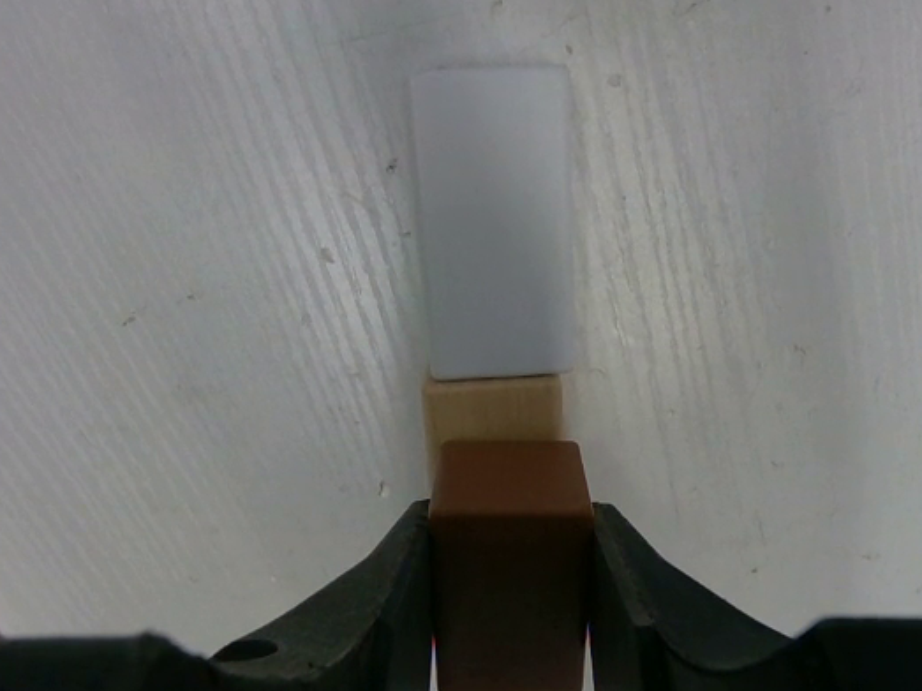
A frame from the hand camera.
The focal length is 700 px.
A caption banner slides in from one edge of the photo. From which edge, bottom or top, must it come to cover the white block at (x=492, y=222) before the brown block at (x=510, y=591)?
Options: top | bottom
Answer:
top
Reading the image from its top edge downward, does the white block at (x=492, y=222) come before the brown block at (x=510, y=591)?
Options: yes | no
Answer:
yes
